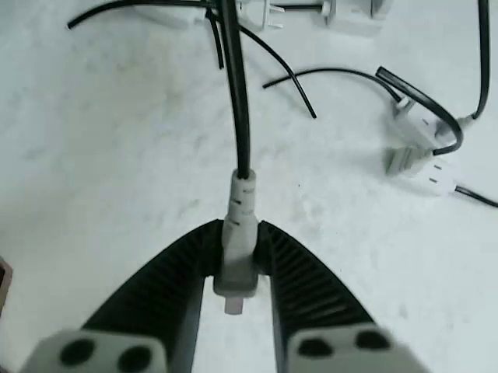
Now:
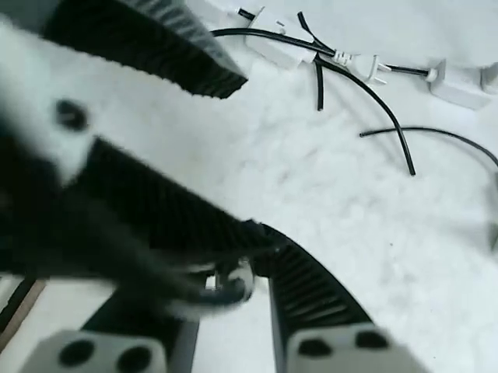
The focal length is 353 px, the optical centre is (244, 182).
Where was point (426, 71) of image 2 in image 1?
[320, 6]
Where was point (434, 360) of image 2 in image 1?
[342, 272]
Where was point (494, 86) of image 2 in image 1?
[382, 12]
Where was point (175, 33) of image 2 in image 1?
moved
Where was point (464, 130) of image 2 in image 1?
[361, 63]
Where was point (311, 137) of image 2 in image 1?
[217, 99]
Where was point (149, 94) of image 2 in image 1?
[50, 84]
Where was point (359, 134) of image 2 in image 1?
[262, 86]
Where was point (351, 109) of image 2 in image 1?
[252, 62]
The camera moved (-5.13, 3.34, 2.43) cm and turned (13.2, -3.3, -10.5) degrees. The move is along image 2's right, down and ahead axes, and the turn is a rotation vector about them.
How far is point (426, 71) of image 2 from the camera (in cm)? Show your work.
Same point in image 1: (320, 6)
Lens distortion: small
Without the rotation = (320, 6) rotated by (-13.2, 3.3, 10.5) degrees = (357, 113)
Shift in x = 357 - 426 = -69 px
Pixels from centre = 357 - 244 = 113 px
Depth = (focal length * move right - pixels from centre * move ahead) / shift = (353 * (-5.13) - 113 * 2.43) / (-69) = (-1810.89 - 274.59) / (-69) = -2085.48 / (-69) = 30.2 cm
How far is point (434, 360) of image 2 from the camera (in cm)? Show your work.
Same point in image 1: (342, 272)
Lens distortion: small
Without the rotation = (342, 272) rotated by (-13.2, 3.3, 10.5) degrees = (347, 389)
Shift in x = 347 - 434 = -87 px
Pixels from centre = 347 - 244 = 103 px
Depth = (focal length * move right - pixels from centre * move ahead) / shift = (353 * (-5.13) - 103 * 2.43) / (-87) = (-1810.89 - 250.29) / (-87) = -2061.18 / (-87) = 23.7 cm
